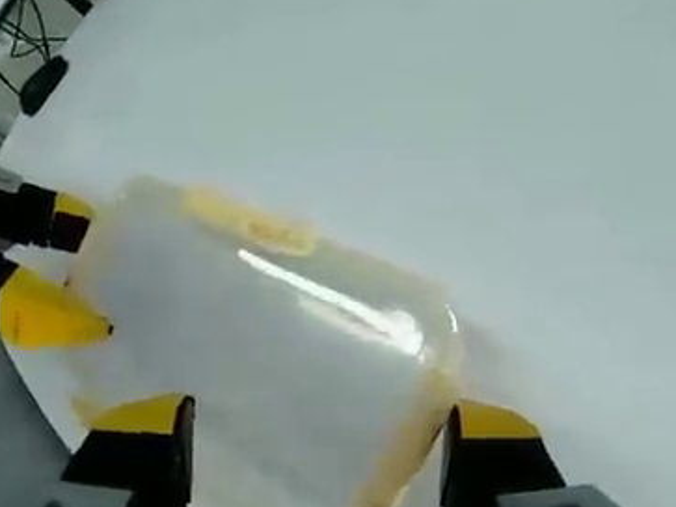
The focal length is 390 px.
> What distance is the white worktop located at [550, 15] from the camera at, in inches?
8 in
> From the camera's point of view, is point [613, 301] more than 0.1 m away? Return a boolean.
true
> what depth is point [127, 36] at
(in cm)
37 cm
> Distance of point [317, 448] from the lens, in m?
0.18 m
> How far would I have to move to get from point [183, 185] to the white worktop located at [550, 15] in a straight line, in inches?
11 in
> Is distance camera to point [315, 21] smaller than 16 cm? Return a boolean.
false
